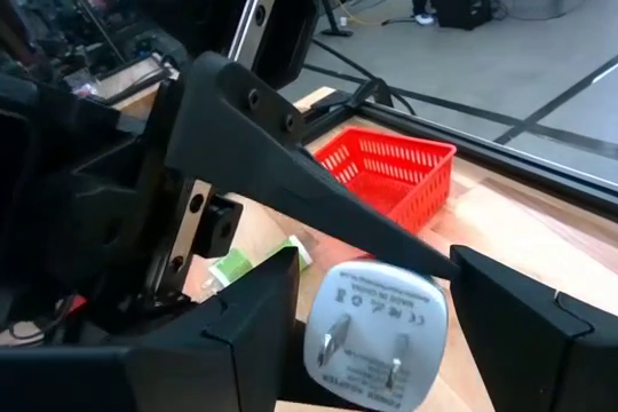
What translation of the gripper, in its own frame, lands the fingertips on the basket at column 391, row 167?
It's 4.1 cm to the right, 5.5 cm down and 31.3 cm forward in the gripper's frame.

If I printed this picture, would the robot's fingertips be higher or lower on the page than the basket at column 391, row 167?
In the picture, the robot's fingertips appear lower than the basket at column 391, row 167.

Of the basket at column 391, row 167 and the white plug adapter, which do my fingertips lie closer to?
The white plug adapter is the closer one.

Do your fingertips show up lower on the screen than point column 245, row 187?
Yes.

